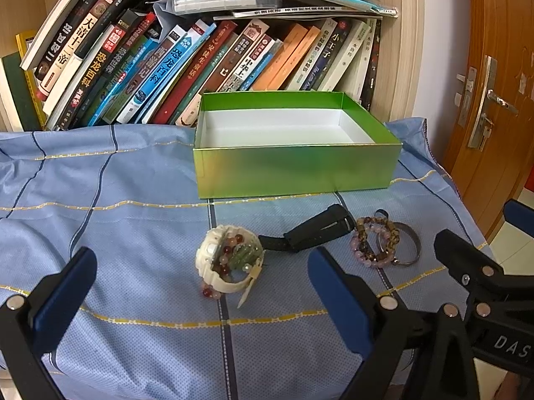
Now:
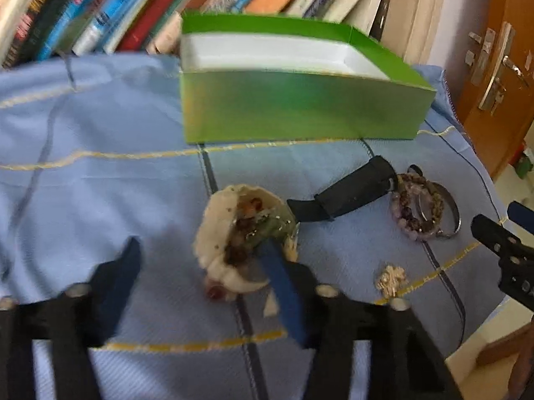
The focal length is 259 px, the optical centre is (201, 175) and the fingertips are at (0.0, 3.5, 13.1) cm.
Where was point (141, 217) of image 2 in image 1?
[165, 245]
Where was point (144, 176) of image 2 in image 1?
[168, 219]
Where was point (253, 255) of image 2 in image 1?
[231, 268]
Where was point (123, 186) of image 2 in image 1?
[153, 225]
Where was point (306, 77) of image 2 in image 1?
[291, 149]
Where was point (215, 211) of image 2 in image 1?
[207, 240]
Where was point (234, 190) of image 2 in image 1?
[223, 228]
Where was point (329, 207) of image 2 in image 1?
[292, 242]
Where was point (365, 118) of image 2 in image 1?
[340, 175]
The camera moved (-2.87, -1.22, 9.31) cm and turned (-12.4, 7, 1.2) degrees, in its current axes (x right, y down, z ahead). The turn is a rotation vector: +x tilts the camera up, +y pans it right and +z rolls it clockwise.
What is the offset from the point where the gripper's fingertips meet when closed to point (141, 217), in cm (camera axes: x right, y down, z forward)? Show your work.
Same point in image 1: (165, 245)
Lens distortion: too large to triangulate
Estimated depth ≈ 17.8 cm
Right of the camera ≈ -4.3 cm
Down from the camera ≈ 3.0 cm
Offset = (right, down, depth) - fingertips = (-4.3, 3.0, 17.8) - (0.0, 3.5, 13.1) = (-4.3, -0.5, 4.7) cm
Between the fingers? no
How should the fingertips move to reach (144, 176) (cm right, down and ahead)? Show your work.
Same point in image 1: (168, 219)
Lens distortion: too large to triangulate
Estimated depth ≈ 20.5 cm
Right of the camera = (x - centre x) · depth / focal length = (144 - 201) · 20.5 / 259 = -4.5 cm
Down from the camera = (y - centre y) · depth / focal length = (176 - 175) · 20.5 / 259 = 0.1 cm
Offset = (right, down, depth) - fingertips = (-4.5, 0.1, 20.5) - (0.0, 3.5, 13.1) = (-4.5, -3.4, 7.4) cm
Between the fingers? no
